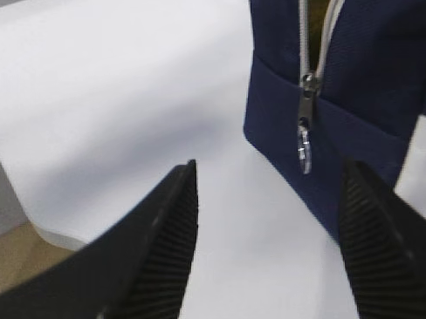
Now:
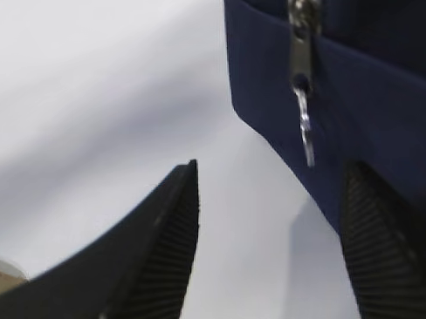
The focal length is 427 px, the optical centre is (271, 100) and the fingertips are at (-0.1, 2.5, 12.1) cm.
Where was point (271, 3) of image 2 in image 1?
[288, 74]
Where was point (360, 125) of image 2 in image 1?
[335, 151]
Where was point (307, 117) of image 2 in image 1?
[307, 143]
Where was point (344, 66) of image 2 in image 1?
[329, 116]
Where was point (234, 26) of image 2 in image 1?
[258, 82]
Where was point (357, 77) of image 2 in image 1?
[336, 122]
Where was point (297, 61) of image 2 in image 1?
[303, 110]
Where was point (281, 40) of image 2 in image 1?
[293, 96]
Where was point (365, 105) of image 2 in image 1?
[339, 139]
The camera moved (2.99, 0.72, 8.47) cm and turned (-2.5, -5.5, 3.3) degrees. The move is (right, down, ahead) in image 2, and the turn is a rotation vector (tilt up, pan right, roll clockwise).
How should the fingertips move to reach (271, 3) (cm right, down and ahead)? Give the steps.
Same point in image 1: (288, 74)
Lens distortion: small
With the camera's turn undone = (288, 74) rotated by (2.5, 5.5, -3.3) degrees = (327, 53)
Shift in x = 327 - 271 = 56 px
Pixels from centre = 327 - 271 = 56 px
Depth = (focal length * move right - pixels from centre * move ahead) / shift = (427 * 2.99 - 56 * 8.47) / 56 = (1276.73 - 474.32) / 56 = 802.41 / 56 = 14.3 cm
Right of the camera = (x - centre x) * depth / focal length = (271 - 271) * 14.3 / 427 = 0.0 cm
Down from the camera = (y - centre y) * depth / focal length = (3 - 100) * 14.3 / 427 = -3.2 cm
Offset = (right, down, depth) - fingertips = (0.0, -3.2, 14.3) - (-0.1, 2.5, 12.1) = (0.1, -5.7, 2.2) cm
Between the fingers? no
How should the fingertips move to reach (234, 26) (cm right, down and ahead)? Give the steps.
Same point in image 1: (258, 82)
Lens distortion: small
With the camera's turn undone = (258, 82) rotated by (2.5, 5.5, -3.3) degrees = (297, 63)
Shift in x = 297 - 234 = 63 px
Pixels from centre = 297 - 271 = 26 px
Depth = (focal length * move right - pixels from centre * move ahead) / shift = (427 * 2.99 - 26 * 8.47) / 63 = (1276.73 - 220.22) / 63 = 1056.51 / 63 = 16.8 cm
Right of the camera = (x - centre x) * depth / focal length = (234 - 271) * 16.8 / 427 = -1.5 cm
Down from the camera = (y - centre y) * depth / focal length = (26 - 100) * 16.8 / 427 = -2.9 cm
Offset = (right, down, depth) - fingertips = (-1.5, -2.9, 16.8) - (-0.1, 2.5, 12.1) = (-1.4, -5.4, 4.7) cm
Between the fingers? no
